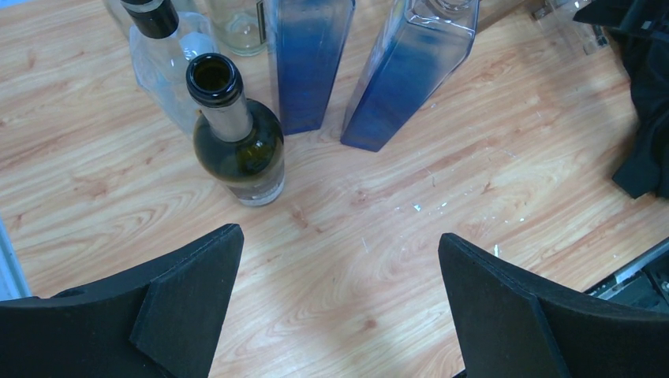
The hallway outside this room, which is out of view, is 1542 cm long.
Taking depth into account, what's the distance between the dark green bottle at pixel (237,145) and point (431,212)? around 0.323 metres
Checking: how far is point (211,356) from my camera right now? around 0.120 metres
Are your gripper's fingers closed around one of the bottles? No, the fingers are open with nothing held between them.
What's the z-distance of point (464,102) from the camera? around 0.529 metres
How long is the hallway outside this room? 1542 cm
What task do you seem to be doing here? I seem to be reaching with an open gripper toward a group of bottles on a wooden surface, perhaps to pick one up or move it.
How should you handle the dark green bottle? Grip it gently but firmly and keep it upright, since it looks like glass and could break if it tips over.
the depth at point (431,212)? around 0.491 metres
